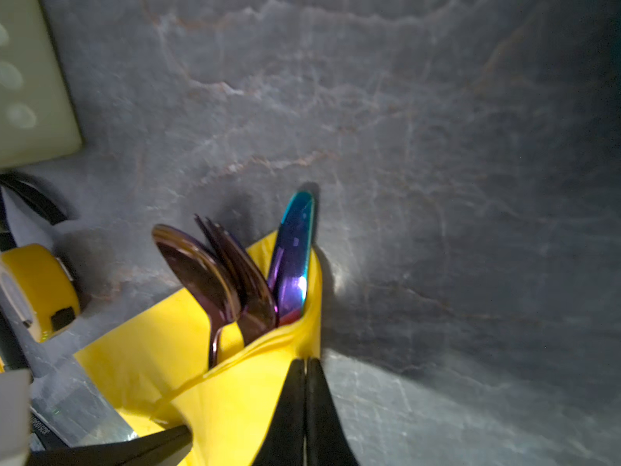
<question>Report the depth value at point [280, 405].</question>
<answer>Depth: 7.1 cm.</answer>
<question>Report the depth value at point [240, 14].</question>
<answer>Depth: 7.9 cm.</answer>
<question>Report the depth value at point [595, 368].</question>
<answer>Depth: 7.1 cm.</answer>
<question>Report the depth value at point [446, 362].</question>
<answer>Depth: 8.8 cm.</answer>
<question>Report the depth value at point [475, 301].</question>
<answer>Depth: 7.8 cm.</answer>
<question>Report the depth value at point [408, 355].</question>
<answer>Depth: 9.2 cm.</answer>
